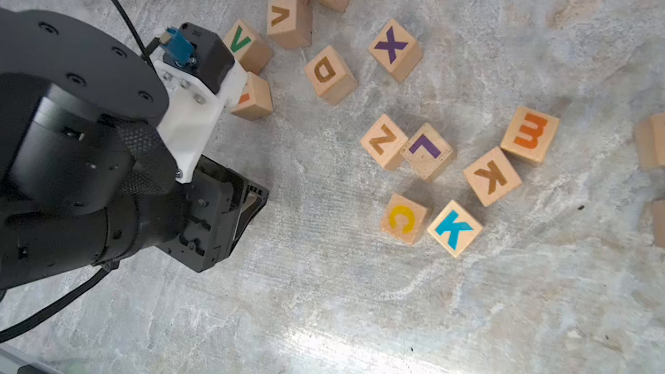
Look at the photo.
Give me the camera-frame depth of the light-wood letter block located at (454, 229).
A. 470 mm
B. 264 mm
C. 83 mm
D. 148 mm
B
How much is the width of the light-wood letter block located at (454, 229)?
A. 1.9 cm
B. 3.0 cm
B
